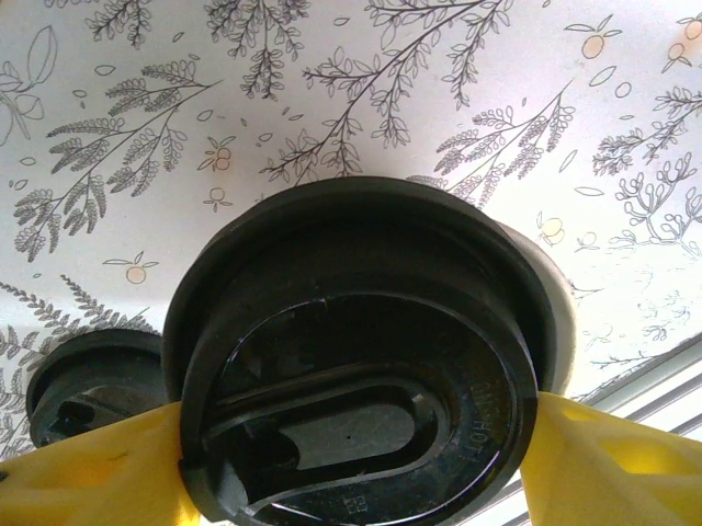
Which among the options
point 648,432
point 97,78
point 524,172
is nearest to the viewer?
point 648,432

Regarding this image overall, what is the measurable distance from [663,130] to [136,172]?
21.9 cm

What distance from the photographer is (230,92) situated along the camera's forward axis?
16.0 centimetres

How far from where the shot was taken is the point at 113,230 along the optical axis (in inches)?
6.95

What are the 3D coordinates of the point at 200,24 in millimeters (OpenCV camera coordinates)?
(-55, -85, 150)

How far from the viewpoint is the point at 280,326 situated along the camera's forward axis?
0.241 ft

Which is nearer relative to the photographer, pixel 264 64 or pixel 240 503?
pixel 240 503

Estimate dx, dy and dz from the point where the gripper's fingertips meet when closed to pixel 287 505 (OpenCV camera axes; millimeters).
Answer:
(-16, 17, -3)

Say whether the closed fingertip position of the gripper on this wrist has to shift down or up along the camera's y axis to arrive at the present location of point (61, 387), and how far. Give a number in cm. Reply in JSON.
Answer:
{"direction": "down", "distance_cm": 1.9}

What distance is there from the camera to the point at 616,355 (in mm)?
227

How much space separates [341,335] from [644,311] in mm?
208

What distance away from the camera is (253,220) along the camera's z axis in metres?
0.078

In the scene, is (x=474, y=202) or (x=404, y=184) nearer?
(x=404, y=184)

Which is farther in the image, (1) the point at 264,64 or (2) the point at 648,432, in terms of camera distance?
(1) the point at 264,64

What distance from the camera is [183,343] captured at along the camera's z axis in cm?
8.7

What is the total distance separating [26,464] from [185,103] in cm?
13.1

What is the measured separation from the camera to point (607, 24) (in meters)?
0.162

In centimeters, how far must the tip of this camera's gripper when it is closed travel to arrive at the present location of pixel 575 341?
16.8

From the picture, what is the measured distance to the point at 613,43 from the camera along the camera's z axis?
16.5 cm

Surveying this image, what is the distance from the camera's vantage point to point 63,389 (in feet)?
0.596

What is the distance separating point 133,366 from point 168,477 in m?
0.128

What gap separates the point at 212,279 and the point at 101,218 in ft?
0.399

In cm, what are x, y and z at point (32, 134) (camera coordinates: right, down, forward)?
(-12.2, -4.9, 15.9)

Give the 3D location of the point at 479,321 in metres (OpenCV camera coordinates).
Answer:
(0.021, 0.010, 0.073)

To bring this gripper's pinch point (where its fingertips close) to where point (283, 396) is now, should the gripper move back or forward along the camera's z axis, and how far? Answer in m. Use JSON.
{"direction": "back", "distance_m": 0.017}

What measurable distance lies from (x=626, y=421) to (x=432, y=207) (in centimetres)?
5.2

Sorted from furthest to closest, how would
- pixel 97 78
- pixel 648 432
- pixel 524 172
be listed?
pixel 524 172 > pixel 97 78 > pixel 648 432
